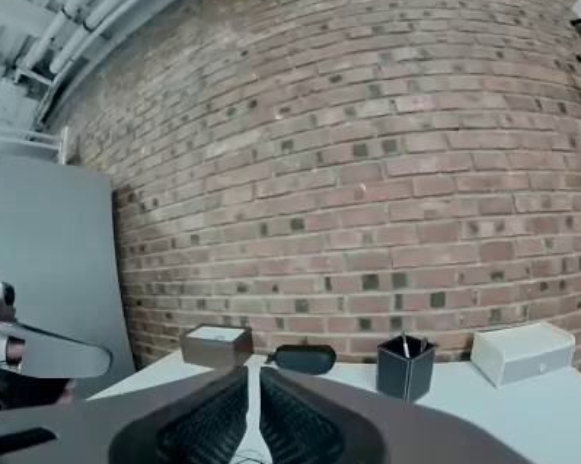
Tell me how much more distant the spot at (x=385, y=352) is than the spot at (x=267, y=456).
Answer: 146 mm
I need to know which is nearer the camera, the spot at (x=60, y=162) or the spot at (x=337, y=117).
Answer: the spot at (x=337, y=117)
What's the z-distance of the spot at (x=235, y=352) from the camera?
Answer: 539 mm
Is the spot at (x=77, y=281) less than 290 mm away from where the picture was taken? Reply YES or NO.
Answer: NO
